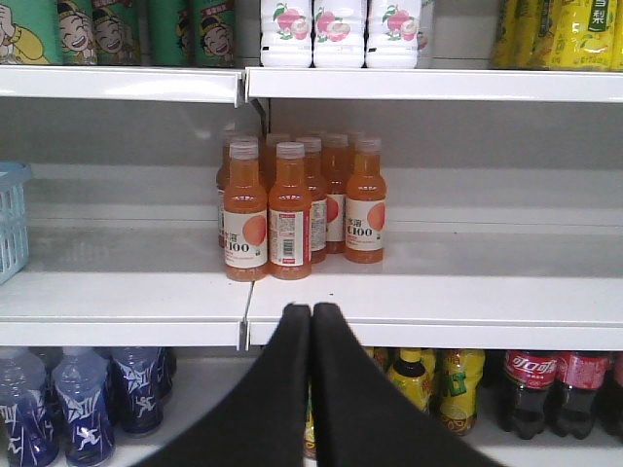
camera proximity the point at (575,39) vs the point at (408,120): the point at (575,39)
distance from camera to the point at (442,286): 0.693 m
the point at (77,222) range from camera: 0.895 m
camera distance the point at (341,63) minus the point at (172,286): -0.098 m
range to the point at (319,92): 0.495 m
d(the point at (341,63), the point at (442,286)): 0.341 m
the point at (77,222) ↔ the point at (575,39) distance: 0.839 m
